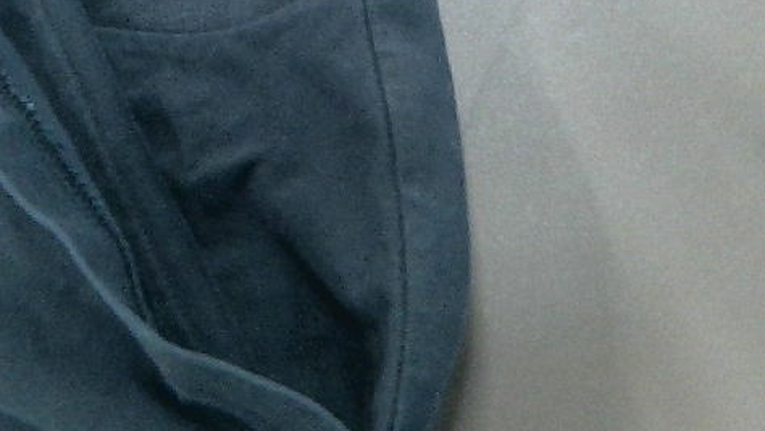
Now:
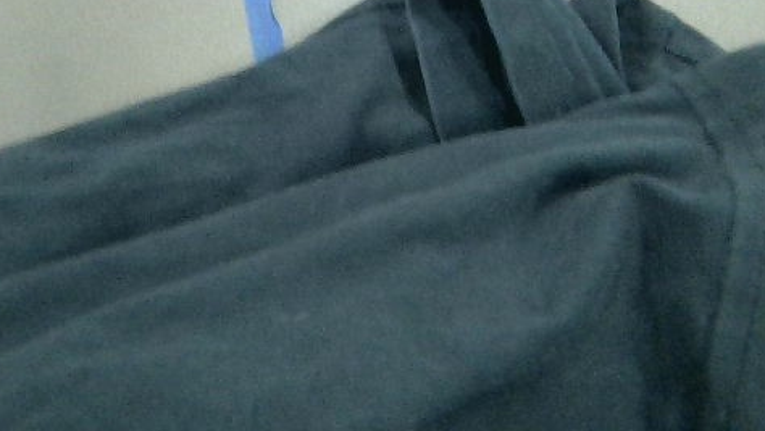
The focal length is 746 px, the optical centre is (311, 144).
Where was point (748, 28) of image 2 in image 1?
out of view
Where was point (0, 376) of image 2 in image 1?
out of view
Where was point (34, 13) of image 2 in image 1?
out of view
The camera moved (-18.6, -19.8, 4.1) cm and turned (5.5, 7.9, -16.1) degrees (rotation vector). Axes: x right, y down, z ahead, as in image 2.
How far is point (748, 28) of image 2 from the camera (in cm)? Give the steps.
Match in image 1: out of view, so can't triangulate
Estimated depth ≈ 23.5 cm
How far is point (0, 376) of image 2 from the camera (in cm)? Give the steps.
Match in image 1: out of view, so can't triangulate
Estimated depth ≈ 16.5 cm
